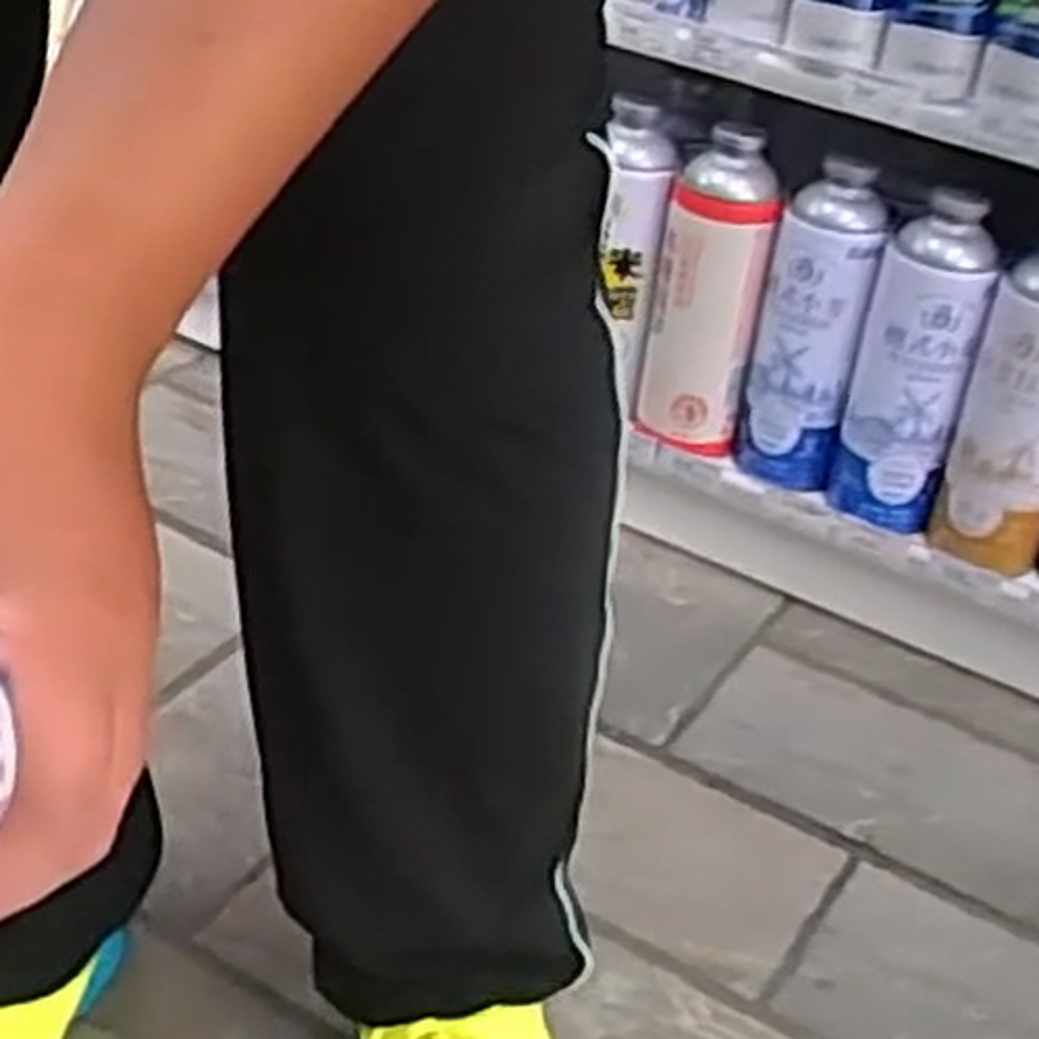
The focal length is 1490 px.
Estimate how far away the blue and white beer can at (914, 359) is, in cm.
107.1
